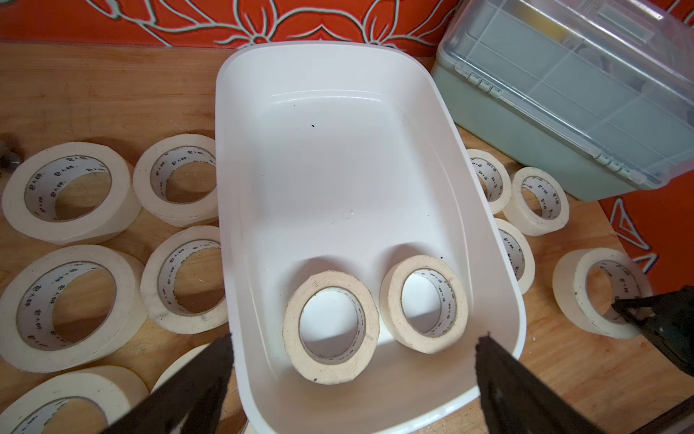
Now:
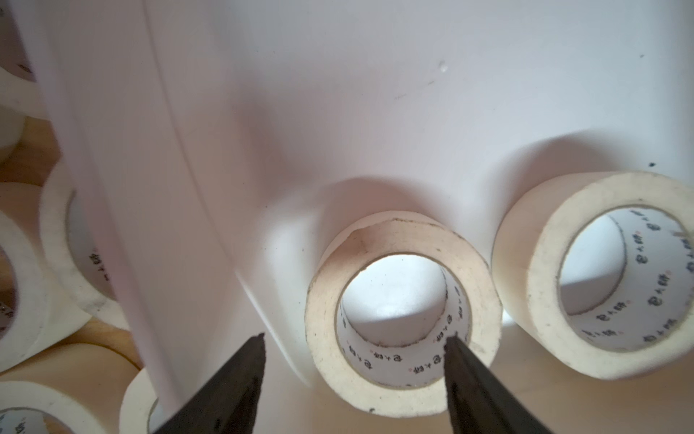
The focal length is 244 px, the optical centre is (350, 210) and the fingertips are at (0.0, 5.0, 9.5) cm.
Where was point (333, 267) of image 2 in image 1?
[299, 293]
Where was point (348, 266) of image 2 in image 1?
[307, 293]
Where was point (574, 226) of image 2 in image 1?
[404, 276]
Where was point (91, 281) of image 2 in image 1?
[163, 301]
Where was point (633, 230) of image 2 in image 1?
[437, 285]
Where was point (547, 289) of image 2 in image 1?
[397, 305]
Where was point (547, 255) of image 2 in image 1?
[395, 288]
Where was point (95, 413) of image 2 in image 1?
[128, 400]
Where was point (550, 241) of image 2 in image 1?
[395, 282]
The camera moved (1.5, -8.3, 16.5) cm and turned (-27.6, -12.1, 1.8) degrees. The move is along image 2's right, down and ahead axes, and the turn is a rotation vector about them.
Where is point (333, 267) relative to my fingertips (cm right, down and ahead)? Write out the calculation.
Same point in image 1: (299, 293)
Lens distortion: small
With the camera's turn undone = (299, 293) rotated by (27.6, 12.1, -1.8) degrees = (354, 172)
Parallax in y = 172 - 267 = -95 px
Pixels from centre = 172 - 210 = -38 px
Depth = (focal length * move down - pixels from centre * move ahead) / parallax = (244 * (-8.3) - (-38) * 16.5) / (-95) = (-2025.2 - (-627)) / (-95) = -1398.2 / (-95) = 14.7 cm
Right of the camera ~ -1.0 cm
Down from the camera ~ 3.2 cm
From the fingertips = (right, down, depth) - fingertips = (-1.0, 3.2, 14.7) - (0.0, 5.0, 9.5) = (-1.0, -1.8, 5.2) cm
Is that point where the fingertips would close? no
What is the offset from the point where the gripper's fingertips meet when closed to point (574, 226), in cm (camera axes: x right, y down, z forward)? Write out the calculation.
Same point in image 1: (404, 276)
Lens distortion: small
With the camera's turn undone = (404, 276) rotated by (27.6, 12.1, -1.8) degrees = (462, 153)
Parallax in x = 462 - 574 = -112 px
Pixels from centre = 462 - 350 = 112 px
Depth = (focal length * move right - pixels from centre * move ahead) / parallax = (244 * 1.5 - 112 * 16.5) / (-112) = (366 - 1848) / (-112) = -1482 / (-112) = 13.2 cm
Right of the camera = (x - centre x) * depth / focal length = (574 - 350) * 13.2 / 244 = 12.1 cm
Down from the camera = (y - centre y) * depth / focal length = (226 - 210) * 13.2 / 244 = 0.9 cm
From the fingertips = (right, down, depth) - fingertips = (12.1, 0.9, 13.2) - (0.0, 5.0, 9.5) = (12.1, -4.1, 3.7) cm
Is that point where the fingertips would close? no
